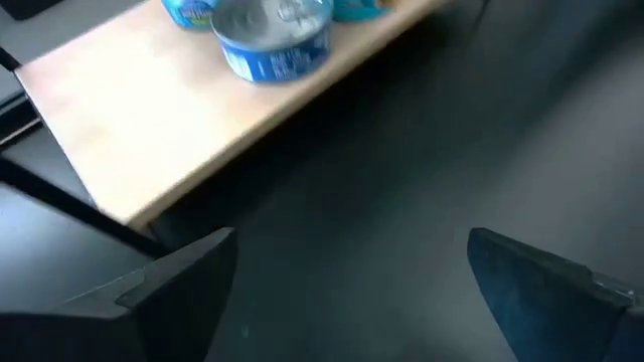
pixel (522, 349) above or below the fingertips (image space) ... below
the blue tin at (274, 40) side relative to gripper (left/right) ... left
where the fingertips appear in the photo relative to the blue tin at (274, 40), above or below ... below
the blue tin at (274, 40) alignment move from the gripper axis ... 0.044 m to the left, 0.071 m up
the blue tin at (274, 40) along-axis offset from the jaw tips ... 0.137 m
